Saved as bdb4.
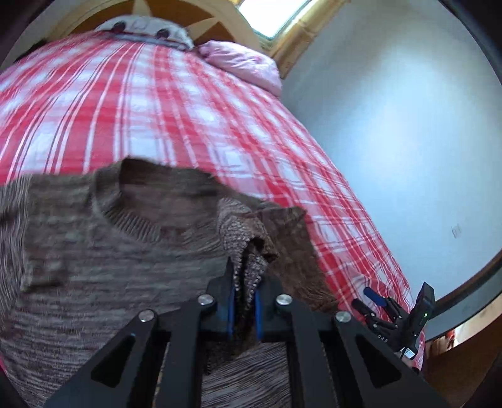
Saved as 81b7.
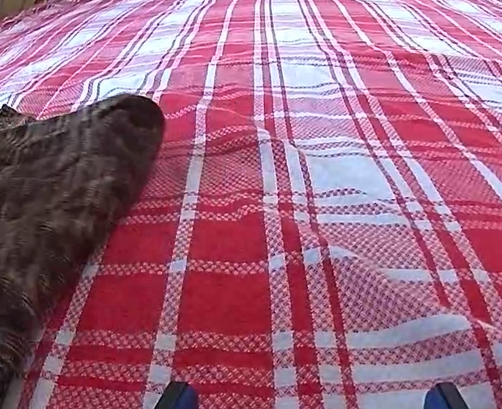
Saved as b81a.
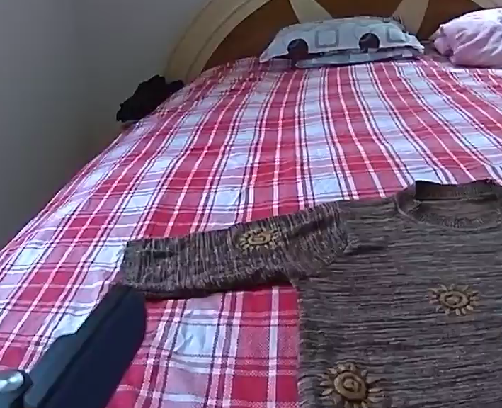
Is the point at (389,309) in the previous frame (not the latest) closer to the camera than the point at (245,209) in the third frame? yes
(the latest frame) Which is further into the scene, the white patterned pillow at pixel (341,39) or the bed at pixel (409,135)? the white patterned pillow
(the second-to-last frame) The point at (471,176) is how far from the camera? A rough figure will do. 23 centimetres
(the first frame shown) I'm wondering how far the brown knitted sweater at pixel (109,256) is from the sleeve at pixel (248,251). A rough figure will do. 13 centimetres
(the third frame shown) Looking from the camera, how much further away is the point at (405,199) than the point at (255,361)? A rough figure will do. 19 centimetres
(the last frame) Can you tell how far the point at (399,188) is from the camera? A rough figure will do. 64 centimetres
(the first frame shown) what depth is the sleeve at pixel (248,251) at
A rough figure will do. 11 centimetres
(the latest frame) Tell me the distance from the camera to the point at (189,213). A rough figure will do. 70 centimetres
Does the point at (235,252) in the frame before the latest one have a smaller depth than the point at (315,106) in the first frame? yes
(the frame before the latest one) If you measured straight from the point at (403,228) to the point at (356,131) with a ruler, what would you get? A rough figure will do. 11 centimetres
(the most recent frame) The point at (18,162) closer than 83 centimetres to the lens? no
